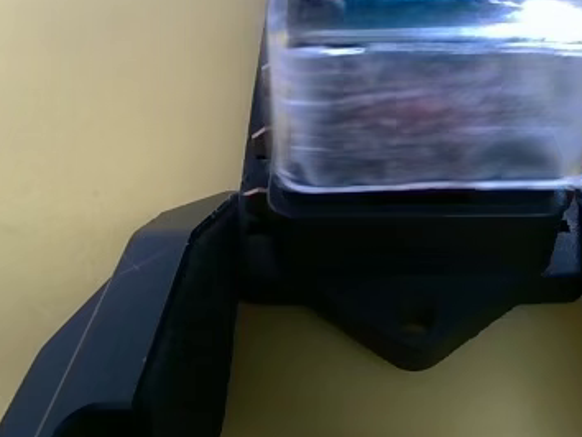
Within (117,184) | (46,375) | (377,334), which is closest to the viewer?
(46,375)

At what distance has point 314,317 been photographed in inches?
3.93

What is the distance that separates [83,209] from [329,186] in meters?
0.054

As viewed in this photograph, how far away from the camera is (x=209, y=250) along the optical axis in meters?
0.079

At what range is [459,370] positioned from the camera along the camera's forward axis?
9.5 cm

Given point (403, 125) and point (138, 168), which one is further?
point (138, 168)

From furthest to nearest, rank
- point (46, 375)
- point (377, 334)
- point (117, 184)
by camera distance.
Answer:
point (117, 184) → point (377, 334) → point (46, 375)

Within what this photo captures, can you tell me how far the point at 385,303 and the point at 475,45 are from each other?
0.037 m

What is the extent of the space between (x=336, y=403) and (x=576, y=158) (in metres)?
0.047

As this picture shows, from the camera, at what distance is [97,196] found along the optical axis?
0.116 m

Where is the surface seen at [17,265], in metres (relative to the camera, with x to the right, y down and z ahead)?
(-0.044, 0.007, 0.108)

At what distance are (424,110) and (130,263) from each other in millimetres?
36

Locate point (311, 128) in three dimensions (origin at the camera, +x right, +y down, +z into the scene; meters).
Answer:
(0.002, -0.010, 0.072)

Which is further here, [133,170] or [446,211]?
[133,170]

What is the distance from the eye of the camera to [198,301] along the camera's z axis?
0.245ft

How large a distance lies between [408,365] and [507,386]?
15 millimetres

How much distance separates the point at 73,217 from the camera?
4.46 inches

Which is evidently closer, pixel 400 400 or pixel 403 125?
pixel 403 125

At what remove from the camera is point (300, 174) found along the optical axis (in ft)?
0.256

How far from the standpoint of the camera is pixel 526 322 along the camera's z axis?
9.7cm

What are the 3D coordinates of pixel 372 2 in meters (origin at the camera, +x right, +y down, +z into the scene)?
(0.009, -0.023, 0.066)

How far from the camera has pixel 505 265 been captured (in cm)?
8.5

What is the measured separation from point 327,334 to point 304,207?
0.026m
